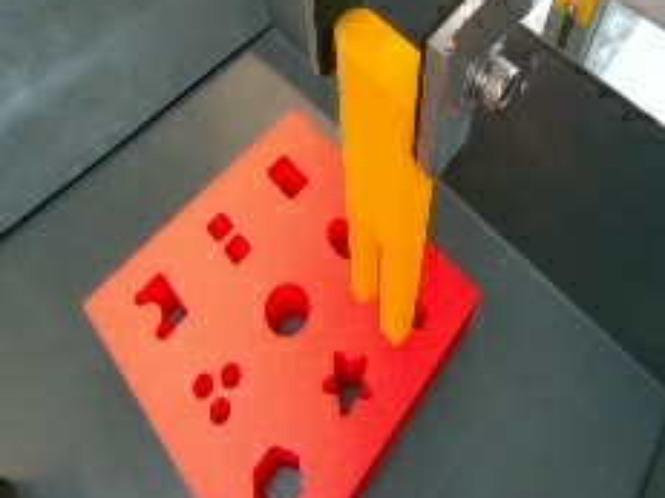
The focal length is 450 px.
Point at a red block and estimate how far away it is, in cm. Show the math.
Position in the image: (240, 335)
Edges: (161, 231), (380, 451)
Apparent span = √((380 - 161)² + (451 - 231)²) = 310 px
True span ≈ 22.8 cm
Distance = focal length · true span / apparent span = 450 · 22.8 / 310 = 33.1 cm
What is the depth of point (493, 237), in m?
0.46
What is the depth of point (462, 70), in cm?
11.2
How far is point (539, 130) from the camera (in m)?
0.38
